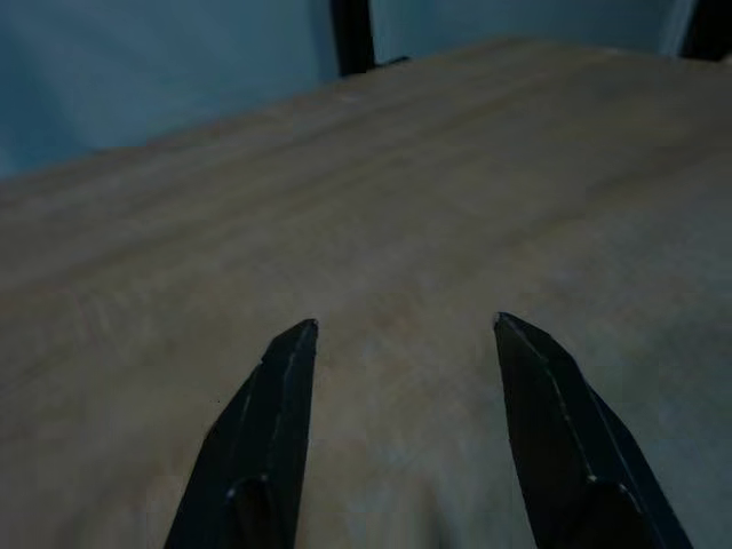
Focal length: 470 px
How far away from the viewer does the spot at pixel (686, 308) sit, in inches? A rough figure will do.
9 inches

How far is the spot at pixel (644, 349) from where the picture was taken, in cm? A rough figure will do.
22 centimeters

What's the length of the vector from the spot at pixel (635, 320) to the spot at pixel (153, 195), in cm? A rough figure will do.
37 centimeters

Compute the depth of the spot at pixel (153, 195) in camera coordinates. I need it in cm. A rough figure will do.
40 centimeters

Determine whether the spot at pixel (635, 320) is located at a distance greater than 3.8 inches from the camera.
Yes

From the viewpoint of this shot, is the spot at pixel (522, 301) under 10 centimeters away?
No

